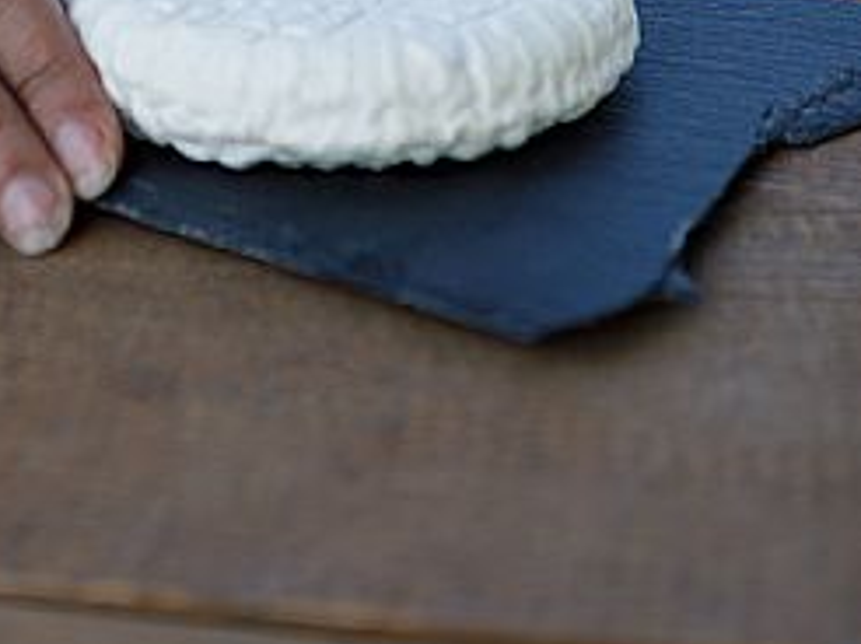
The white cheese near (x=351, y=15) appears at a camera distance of 74.9 centimeters.
